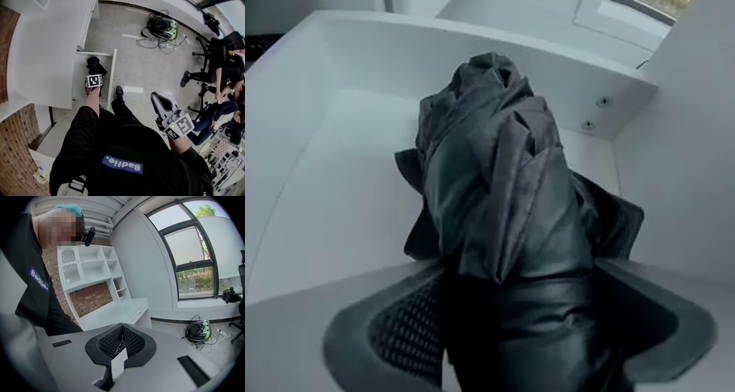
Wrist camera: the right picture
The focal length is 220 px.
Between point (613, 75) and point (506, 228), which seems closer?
point (506, 228)

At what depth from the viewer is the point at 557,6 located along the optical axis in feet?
2.35

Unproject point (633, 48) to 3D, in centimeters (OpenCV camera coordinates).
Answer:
(71.4, -72.7, 80.7)

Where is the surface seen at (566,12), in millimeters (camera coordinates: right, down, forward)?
(319, -810, 732)

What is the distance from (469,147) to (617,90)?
0.14 m

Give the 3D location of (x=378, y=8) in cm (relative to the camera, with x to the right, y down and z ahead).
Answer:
(-9.9, -14.7, 13.6)

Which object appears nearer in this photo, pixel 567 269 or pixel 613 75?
pixel 567 269

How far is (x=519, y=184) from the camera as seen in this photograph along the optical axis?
98 mm

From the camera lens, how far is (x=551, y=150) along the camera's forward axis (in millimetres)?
101

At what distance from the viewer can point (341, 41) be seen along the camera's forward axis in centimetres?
14.5

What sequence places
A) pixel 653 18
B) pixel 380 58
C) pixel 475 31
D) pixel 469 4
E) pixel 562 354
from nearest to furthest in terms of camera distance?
pixel 562 354 → pixel 475 31 → pixel 380 58 → pixel 469 4 → pixel 653 18

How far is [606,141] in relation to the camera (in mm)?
214

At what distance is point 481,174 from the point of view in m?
0.10

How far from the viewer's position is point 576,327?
0.09 m

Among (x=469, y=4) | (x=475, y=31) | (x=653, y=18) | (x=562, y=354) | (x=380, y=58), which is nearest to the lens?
(x=562, y=354)

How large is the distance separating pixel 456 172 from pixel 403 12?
0.520ft

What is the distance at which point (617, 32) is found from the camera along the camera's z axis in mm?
758

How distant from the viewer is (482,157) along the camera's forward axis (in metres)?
0.10

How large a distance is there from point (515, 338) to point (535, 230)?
0.161 ft

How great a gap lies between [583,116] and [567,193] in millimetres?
124

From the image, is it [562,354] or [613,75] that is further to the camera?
[613,75]

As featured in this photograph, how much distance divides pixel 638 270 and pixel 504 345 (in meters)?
0.07
